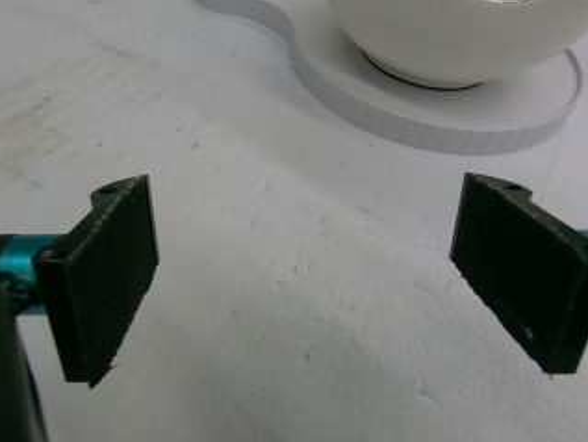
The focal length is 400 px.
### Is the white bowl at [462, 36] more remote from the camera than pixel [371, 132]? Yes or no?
no

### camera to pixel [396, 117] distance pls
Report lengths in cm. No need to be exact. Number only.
20

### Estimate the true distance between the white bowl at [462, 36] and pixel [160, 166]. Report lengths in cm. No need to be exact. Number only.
14

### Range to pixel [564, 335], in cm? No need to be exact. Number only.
7

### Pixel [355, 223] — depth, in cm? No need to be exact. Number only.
17

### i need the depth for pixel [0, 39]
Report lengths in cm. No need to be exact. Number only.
23

